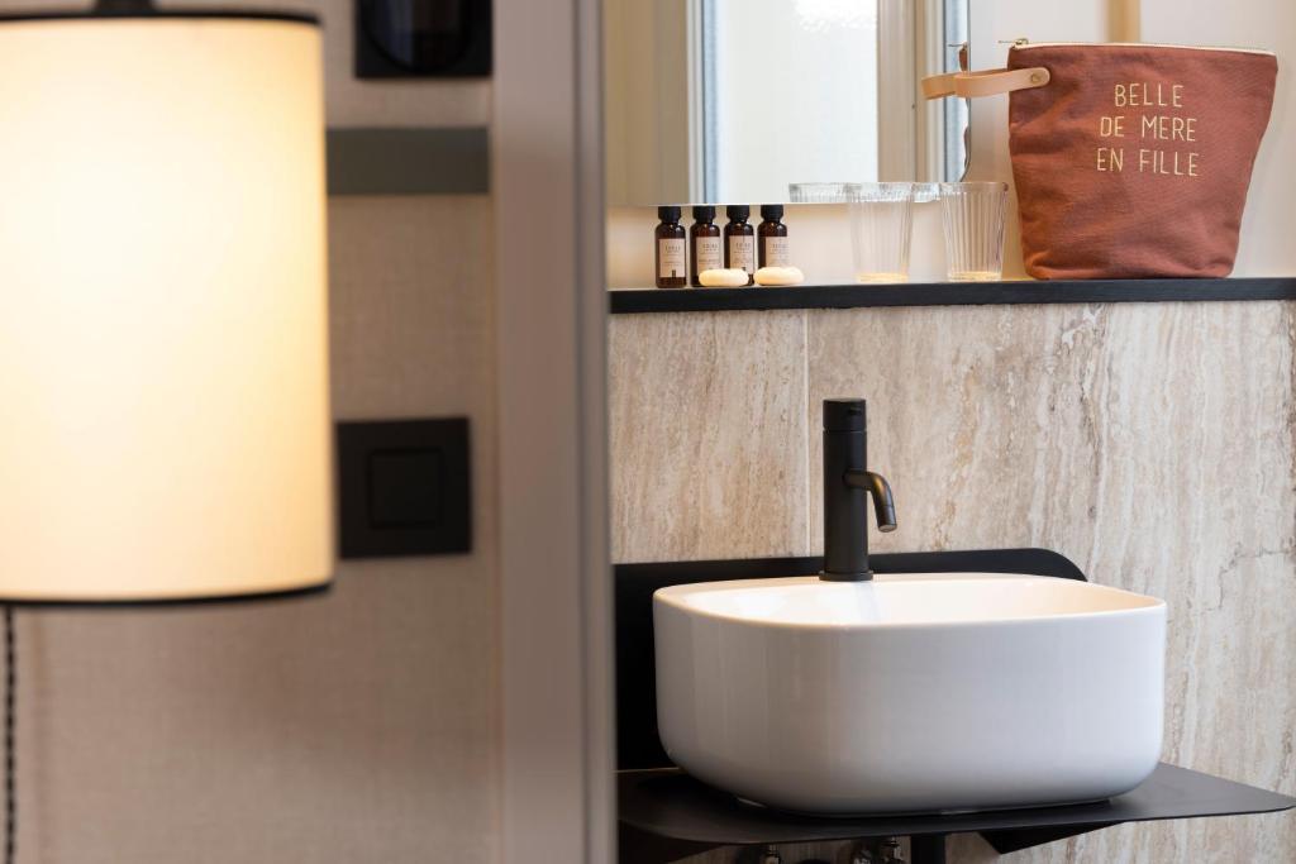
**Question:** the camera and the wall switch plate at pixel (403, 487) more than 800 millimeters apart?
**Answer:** yes

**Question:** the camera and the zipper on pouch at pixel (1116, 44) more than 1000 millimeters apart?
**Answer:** yes

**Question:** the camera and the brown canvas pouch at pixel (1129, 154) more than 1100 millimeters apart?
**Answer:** yes

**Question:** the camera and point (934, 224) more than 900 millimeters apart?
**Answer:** yes

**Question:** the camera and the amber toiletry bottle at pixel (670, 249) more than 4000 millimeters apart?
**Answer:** no

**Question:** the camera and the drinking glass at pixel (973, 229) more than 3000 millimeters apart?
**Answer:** no

